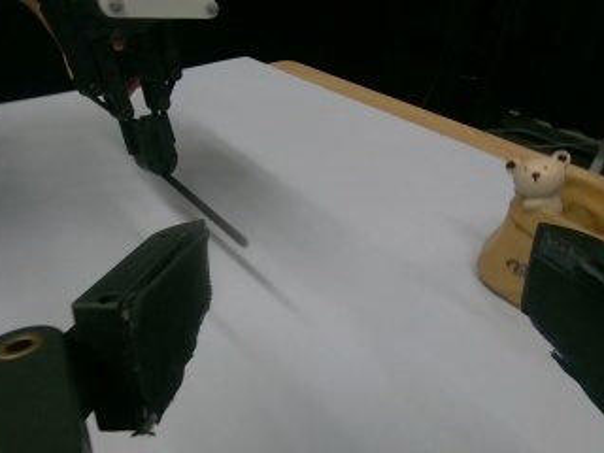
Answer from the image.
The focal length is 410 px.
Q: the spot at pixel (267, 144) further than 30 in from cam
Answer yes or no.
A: No.
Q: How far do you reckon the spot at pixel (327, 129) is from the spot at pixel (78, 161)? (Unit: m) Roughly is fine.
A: 0.27 m
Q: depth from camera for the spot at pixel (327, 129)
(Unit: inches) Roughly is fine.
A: About 20 in.
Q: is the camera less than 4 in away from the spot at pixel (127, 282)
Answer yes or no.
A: Yes.
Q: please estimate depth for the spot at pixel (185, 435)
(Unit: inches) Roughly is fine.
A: The camera is 8 in from the spot at pixel (185, 435).
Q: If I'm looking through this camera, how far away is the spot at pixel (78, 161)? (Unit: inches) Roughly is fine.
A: 17 in.
